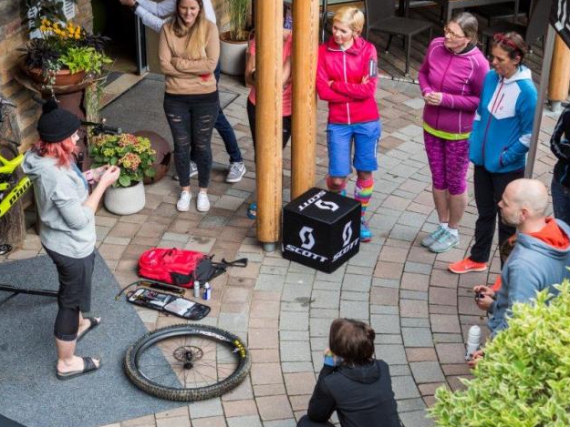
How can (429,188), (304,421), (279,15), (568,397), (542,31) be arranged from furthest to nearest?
(542,31)
(429,188)
(279,15)
(304,421)
(568,397)

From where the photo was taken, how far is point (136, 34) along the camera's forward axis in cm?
1079

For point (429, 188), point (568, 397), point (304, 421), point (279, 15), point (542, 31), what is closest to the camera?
point (568, 397)

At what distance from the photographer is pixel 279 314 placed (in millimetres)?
7023

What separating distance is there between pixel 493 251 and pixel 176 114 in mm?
2597

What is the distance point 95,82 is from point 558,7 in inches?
143

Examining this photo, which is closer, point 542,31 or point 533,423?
point 533,423

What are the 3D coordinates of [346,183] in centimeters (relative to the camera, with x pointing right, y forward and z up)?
(49, 852, 24)

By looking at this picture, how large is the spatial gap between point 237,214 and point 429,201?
1.57 metres

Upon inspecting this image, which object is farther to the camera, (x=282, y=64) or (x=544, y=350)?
(x=282, y=64)

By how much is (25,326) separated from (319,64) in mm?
2722

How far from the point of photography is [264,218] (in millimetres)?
7704

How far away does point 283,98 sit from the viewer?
783 centimetres

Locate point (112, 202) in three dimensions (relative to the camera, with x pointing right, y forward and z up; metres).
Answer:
(-1.33, 8.21, 0.08)

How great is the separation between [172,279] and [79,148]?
4.61 ft

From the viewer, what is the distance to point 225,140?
8.71m

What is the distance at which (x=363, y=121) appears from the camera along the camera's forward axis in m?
7.61

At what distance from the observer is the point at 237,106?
1025 centimetres

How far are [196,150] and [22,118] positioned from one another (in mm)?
1323

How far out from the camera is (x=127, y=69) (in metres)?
11.0

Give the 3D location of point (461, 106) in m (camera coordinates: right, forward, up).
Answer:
(1.19, 7.16, 0.72)

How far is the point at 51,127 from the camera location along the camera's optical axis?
18.9ft
